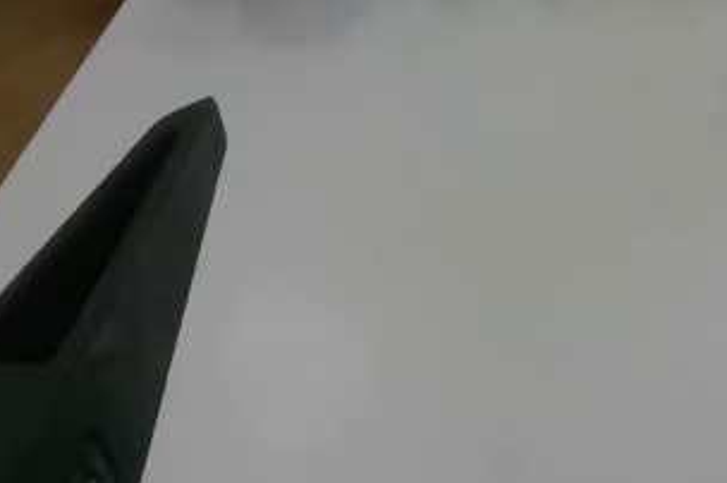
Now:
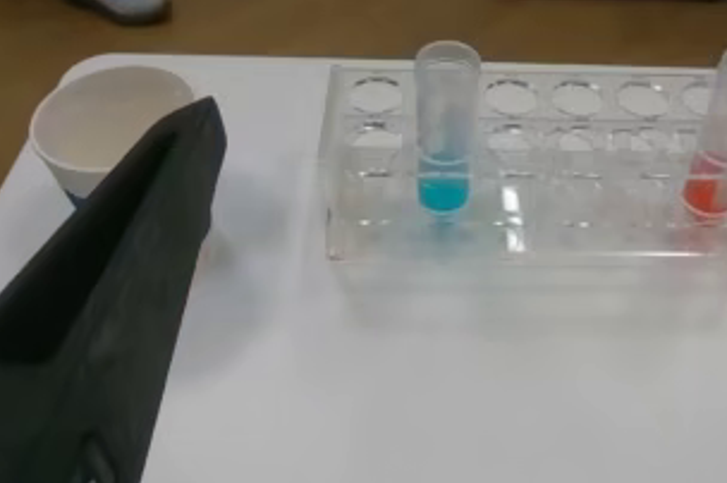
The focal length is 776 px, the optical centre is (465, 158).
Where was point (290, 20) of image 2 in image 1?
hidden
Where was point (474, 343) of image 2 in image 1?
[536, 9]
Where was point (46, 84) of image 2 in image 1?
hidden
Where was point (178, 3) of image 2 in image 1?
hidden
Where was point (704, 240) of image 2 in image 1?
out of view
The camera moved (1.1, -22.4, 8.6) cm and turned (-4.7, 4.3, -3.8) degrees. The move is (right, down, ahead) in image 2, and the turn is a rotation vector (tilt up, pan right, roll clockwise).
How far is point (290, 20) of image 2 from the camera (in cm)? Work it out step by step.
In image 1: hidden, so can't triangulate
Depth by eye ≈ 177.9 cm
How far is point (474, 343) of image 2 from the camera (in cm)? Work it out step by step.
In image 1: (536, 9)
Lens distortion: small
Without the rotation = (536, 9) rotated by (4.7, -4.3, 3.8) degrees = (490, -54)
Parallax in y = -54 − 343 = -397 px
Pixels from centre = -54 − 158 = -212 px
Depth = (focal length × move down − pixels from centre × move ahead) / parallax = (776 × (-22.4) − (-212) × 8.6) / (-397) = (-17382.4 − (-1823.2)) / (-397) = -15559.2 / (-397) = 39.2 cm
